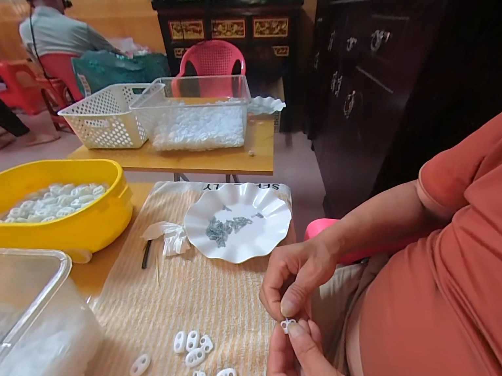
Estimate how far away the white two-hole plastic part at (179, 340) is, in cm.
26.9
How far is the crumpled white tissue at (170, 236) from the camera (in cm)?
37.8
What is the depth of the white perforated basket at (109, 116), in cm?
72.2
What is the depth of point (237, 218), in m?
0.395
